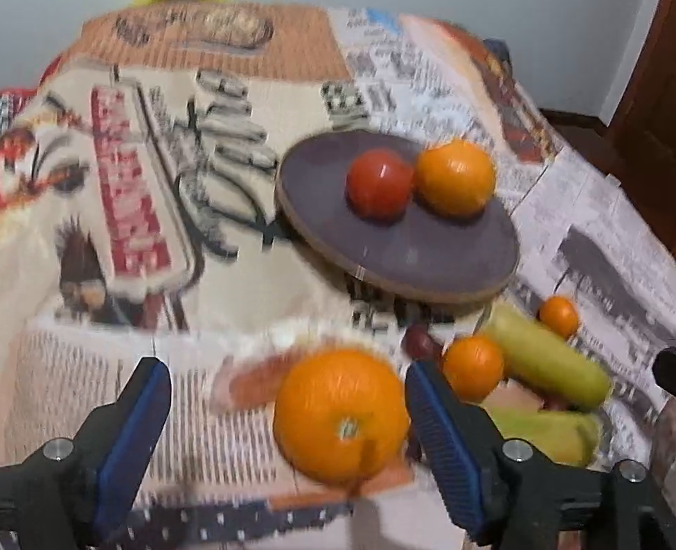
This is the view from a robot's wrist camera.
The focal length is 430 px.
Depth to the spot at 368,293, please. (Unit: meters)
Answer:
0.276
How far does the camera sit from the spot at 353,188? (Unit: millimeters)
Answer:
298
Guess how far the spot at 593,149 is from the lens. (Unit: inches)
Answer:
71.5
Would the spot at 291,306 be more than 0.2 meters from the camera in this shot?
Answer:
Yes.
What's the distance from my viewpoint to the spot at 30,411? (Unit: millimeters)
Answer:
172
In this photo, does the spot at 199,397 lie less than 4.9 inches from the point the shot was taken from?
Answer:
No.
